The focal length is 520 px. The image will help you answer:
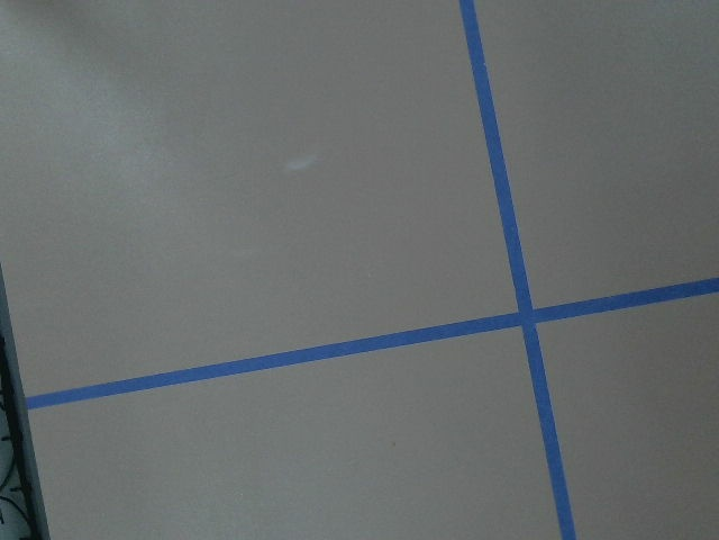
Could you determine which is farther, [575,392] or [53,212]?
[53,212]

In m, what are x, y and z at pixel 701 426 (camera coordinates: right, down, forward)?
(0.239, 0.108, 0.362)

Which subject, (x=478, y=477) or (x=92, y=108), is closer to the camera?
(x=478, y=477)

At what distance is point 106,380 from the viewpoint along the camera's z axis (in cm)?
41.1

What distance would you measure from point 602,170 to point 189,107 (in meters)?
0.310

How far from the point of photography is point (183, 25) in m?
0.402

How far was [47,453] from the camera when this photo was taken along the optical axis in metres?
0.417

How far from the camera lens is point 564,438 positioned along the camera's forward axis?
37.3 cm

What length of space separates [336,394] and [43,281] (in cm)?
25.1

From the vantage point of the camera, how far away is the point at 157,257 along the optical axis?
1.329 feet

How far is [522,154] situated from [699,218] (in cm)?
12.8

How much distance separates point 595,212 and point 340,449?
253mm

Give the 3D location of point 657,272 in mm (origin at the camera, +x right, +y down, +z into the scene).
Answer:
(209, 0, 364)

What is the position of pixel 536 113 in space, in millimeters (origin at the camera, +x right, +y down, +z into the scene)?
(126, -114, 373)

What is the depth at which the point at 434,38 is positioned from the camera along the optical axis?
380 millimetres

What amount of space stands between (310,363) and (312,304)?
4.5 centimetres

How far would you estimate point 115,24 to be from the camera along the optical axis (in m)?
0.408

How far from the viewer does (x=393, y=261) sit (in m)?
0.385

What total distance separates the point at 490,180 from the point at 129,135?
10.97 inches

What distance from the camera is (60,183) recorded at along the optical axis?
0.414 meters
